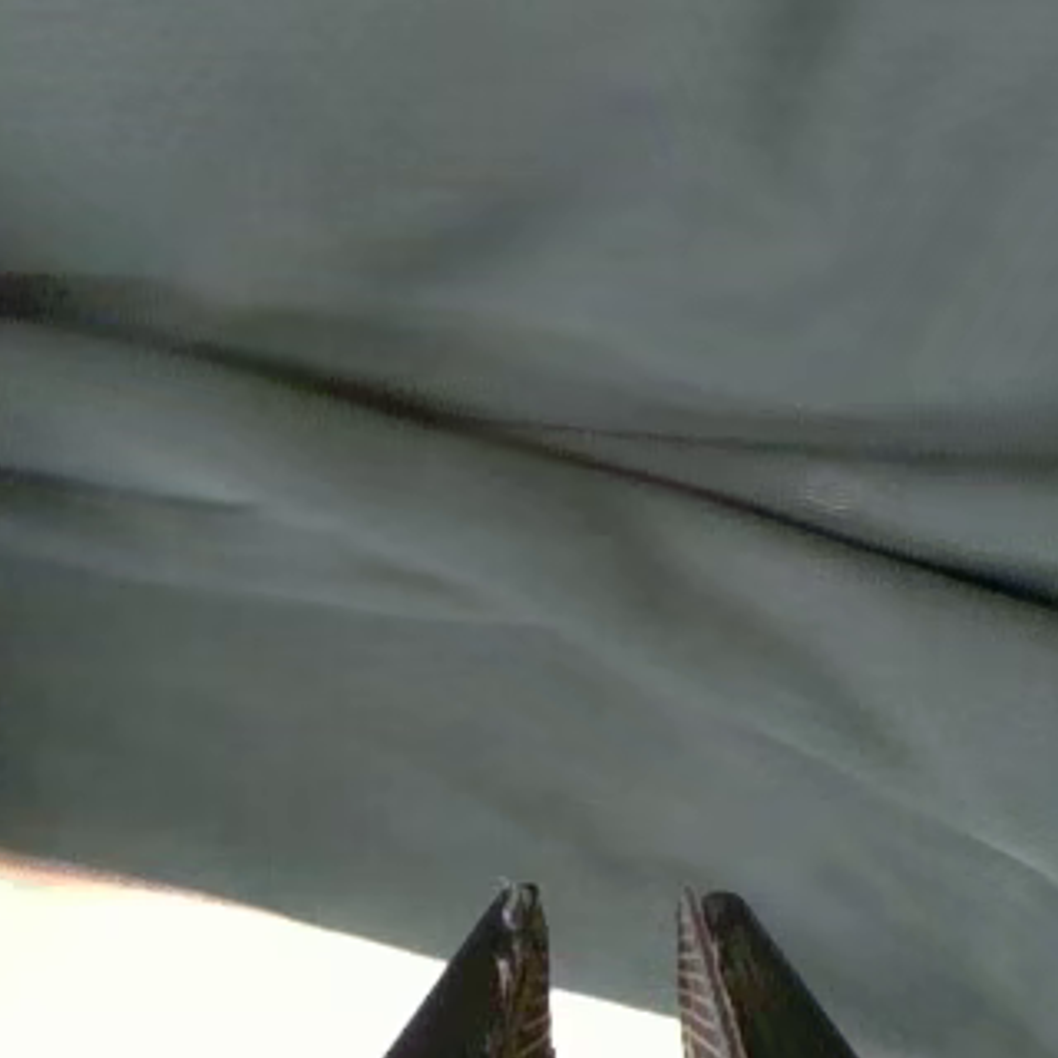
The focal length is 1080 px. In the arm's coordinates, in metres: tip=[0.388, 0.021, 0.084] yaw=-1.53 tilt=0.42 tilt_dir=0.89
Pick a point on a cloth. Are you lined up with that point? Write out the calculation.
Cloth: at (616, 428)
Where the gripper would land: (814, 670)
Gap right in the image ≈ -0.036 m
Gap up in the image ≈ 0.040 m
Image right, in the arm's axes = (cos(yaw), sin(yaw)) = (cos(-1.53), sin(-1.53)) = (0.041, -0.999)
Image up, in the arm's axes = (-sin(yaw), cos(yaw)) = (0.999, 0.041)
Move = gap right × image right + gap up × image up = -0.036 × (0.041, -0.999) + 0.040 × (0.999, 0.041) = (0.038, 0.038) m
Goal = tip + move = (0.388, 0.021) + (0.038, 0.038) = (0.426, 0.059) m
Distance to move = √(0.038² + 0.038²) = 0.054 m
Lined up (within 0.02 m)? 0.054 ≥ 0.02, so no
